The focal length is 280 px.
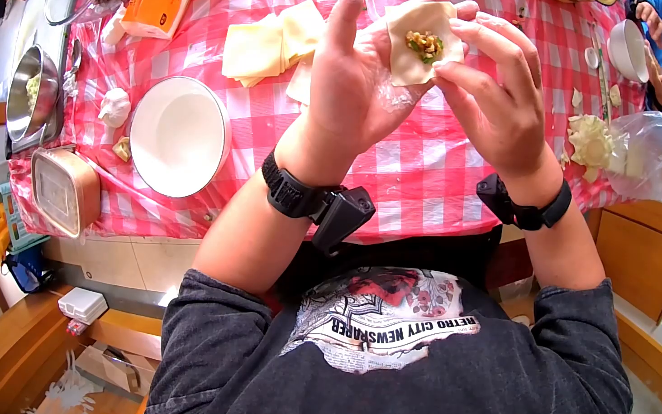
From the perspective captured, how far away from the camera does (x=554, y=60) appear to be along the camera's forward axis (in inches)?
11.02

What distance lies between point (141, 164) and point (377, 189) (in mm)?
283

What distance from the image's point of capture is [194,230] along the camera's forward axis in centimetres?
34.7

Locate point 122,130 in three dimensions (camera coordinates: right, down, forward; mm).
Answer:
(-301, -101, 305)

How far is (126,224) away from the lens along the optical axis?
1.138 ft

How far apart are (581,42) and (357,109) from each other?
0.472 m

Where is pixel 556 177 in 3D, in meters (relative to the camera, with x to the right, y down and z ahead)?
(0.223, -0.024, 0.209)

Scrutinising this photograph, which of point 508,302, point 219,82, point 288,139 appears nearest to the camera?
point 288,139

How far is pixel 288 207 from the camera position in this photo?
24.0cm

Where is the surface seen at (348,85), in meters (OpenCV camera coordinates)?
(0.011, -0.084, 0.179)

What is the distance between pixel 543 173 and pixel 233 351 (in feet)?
1.129

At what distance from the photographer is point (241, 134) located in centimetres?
31.5

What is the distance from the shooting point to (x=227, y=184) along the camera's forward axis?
0.335m

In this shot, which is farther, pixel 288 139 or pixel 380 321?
pixel 380 321

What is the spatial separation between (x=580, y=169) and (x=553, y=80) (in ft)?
0.541

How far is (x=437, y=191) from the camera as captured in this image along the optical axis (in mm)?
339

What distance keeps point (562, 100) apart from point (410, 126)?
10.81 inches

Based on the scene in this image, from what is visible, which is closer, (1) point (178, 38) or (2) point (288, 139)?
(2) point (288, 139)

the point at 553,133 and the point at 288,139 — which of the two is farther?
the point at 553,133

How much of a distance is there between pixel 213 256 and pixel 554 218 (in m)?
0.367

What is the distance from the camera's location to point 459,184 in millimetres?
336

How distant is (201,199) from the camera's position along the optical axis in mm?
340

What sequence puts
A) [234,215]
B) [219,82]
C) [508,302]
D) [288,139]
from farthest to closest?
[508,302] → [219,82] → [234,215] → [288,139]
